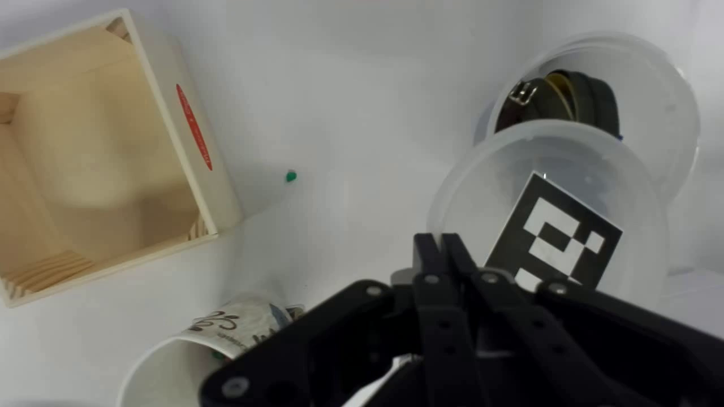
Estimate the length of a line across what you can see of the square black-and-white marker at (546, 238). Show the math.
Physical span ≈ 5.1 cm
Endpoints: (508, 219), (604, 269)
Span in pixels = √((604 - 508)² + (269 - 219)²) = 108 px
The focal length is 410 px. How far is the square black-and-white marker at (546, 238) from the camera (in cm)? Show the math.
Distance = focal length × physical span / span in pixels = 410 × 5.1 / 108 = 19.4 cm
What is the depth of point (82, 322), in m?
0.314
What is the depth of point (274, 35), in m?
0.284
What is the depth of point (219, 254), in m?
0.309
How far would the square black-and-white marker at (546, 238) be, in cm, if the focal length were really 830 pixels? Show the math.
Distance = focal length × physical span / span in pixels = 830 × 5.1 / 108 = 39.2 cm
